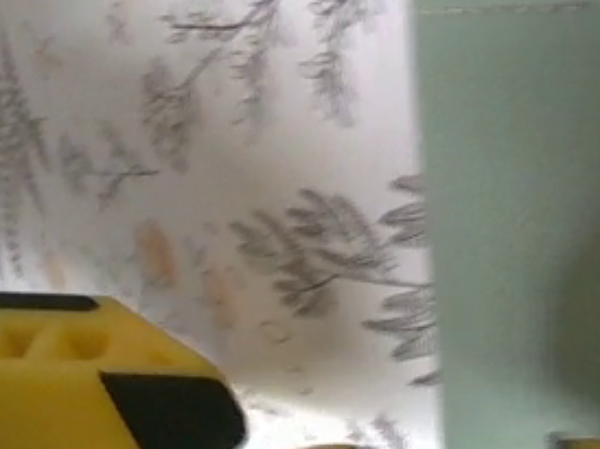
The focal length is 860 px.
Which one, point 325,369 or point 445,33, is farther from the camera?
point 325,369

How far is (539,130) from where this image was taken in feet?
0.29

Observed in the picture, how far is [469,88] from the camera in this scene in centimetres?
9.5

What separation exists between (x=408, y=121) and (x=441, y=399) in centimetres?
4.2

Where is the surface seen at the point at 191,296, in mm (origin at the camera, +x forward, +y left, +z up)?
(207, 24, -16)

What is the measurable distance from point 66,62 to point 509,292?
16.1cm

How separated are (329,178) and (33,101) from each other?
134 millimetres

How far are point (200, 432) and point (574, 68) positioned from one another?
0.11 metres

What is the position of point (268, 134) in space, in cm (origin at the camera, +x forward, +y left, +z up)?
(16.2, 0.6, 1.7)

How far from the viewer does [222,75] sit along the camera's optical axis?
169 mm

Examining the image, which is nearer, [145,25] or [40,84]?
[145,25]

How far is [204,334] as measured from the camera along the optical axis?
0.21 m

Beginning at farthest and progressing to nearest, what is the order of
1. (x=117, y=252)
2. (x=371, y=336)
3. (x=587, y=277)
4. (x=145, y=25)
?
1. (x=117, y=252)
2. (x=145, y=25)
3. (x=371, y=336)
4. (x=587, y=277)

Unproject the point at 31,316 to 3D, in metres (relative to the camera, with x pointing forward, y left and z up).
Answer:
(0.175, 0.050, -0.017)

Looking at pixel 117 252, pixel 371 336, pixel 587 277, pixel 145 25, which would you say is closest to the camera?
pixel 587 277

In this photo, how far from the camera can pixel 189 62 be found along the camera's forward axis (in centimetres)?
17.8

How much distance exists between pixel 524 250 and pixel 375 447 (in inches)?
3.09

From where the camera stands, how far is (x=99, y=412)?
16.1 cm

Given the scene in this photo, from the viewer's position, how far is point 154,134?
0.20 metres

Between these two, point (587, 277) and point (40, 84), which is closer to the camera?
point (587, 277)

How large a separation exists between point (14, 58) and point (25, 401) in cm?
12.9

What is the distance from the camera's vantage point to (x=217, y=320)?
0.658 feet

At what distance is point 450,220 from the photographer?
0.342ft
